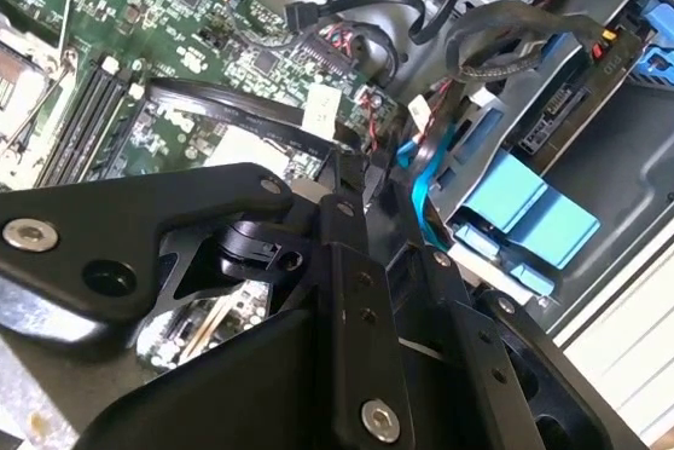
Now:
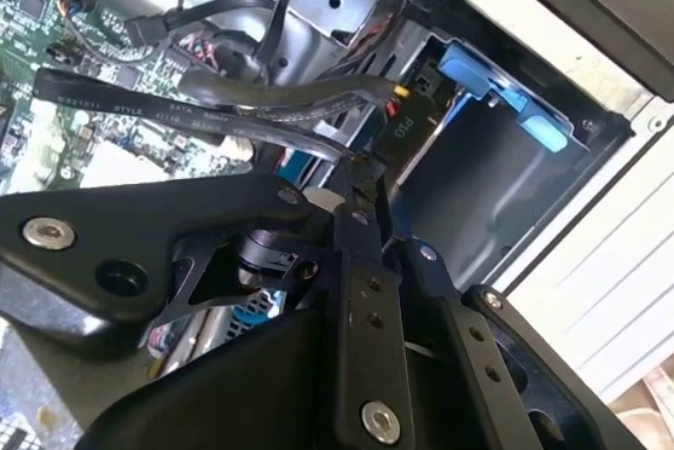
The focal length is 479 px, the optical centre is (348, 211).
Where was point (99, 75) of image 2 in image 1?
[238, 60]
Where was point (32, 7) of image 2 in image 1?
out of view
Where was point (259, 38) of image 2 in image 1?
[389, 31]
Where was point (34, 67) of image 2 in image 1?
[179, 50]
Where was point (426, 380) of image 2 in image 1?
on the gripper
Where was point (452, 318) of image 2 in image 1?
on the gripper
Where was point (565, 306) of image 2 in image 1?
[645, 311]
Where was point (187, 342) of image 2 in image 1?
hidden
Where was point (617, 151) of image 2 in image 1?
out of view
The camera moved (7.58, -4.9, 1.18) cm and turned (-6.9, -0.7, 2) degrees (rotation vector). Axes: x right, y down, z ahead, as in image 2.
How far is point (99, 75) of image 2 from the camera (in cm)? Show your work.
Match in image 1: (238, 60)
Lens distortion: small
With the camera's turn undone = (238, 60) rotated by (6.9, 0.7, -2) degrees = (233, -2)
Parallax in x = 233 - 99 = 134 px
Pixels from centre = 233 - 348 = -115 px
Depth = (focal length × move right - pixels from centre × move ahead) / parallax = (479 × 7.58 - (-115) × 1.18) / 134 = (3630.82 - (-135.7)) / 134 = 3766.52 / 134 = 28.1 cm
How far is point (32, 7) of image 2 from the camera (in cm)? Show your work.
Match in image 1: out of view, so can't triangulate
Depth ≈ 26.0 cm
